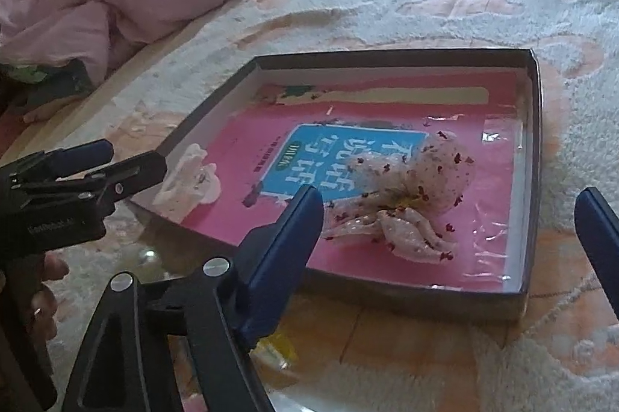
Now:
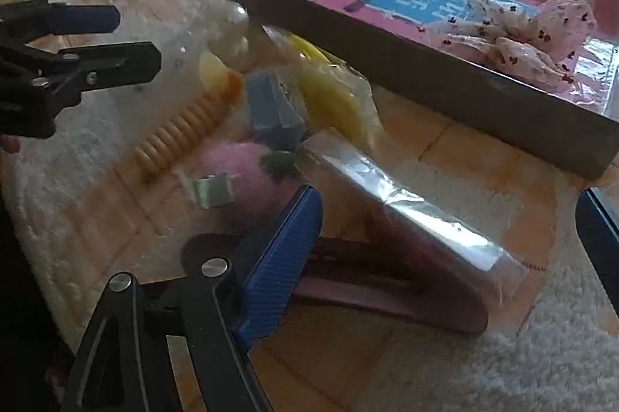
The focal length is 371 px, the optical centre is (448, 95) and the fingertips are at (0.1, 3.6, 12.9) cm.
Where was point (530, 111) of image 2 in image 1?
[417, 303]
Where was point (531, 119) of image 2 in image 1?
[426, 306]
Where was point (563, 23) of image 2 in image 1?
[438, 172]
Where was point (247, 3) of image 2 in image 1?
[155, 237]
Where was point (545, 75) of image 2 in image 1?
[427, 255]
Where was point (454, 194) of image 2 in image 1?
[378, 388]
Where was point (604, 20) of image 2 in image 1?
[501, 110]
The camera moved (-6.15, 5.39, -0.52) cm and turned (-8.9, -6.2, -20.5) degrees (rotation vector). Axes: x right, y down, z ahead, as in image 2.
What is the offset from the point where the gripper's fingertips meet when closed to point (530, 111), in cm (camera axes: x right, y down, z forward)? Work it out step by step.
Same point in image 1: (417, 303)
Lens distortion: too large to triangulate
Estimated depth ≈ 16.6 cm
Right of the camera = (x - centre x) × depth / focal length = (530 - 448) × 16.6 / 371 = 3.7 cm
Down from the camera = (y - centre y) × depth / focal length = (111 - 95) × 16.6 / 371 = 0.7 cm
From the fingertips = (right, down, depth) - fingertips = (3.7, 0.7, 16.6) - (0.1, 3.6, 12.9) = (3.6, -2.9, 3.7) cm
Would closing now pinch that exact spot? no
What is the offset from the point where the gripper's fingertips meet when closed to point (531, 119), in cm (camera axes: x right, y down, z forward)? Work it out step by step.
Same point in image 1: (426, 306)
Lens distortion: too large to triangulate
Estimated depth ≈ 16.9 cm
Right of the camera = (x - centre x) × depth / focal length = (531 - 448) × 16.9 / 371 = 3.8 cm
Down from the camera = (y - centre y) × depth / focal length = (119 - 95) × 16.9 / 371 = 1.1 cm
From the fingertips = (right, down, depth) - fingertips = (3.8, 1.1, 16.9) - (0.1, 3.6, 12.9) = (3.7, -2.5, 4.0) cm
Would closing now pinch that exact spot? no
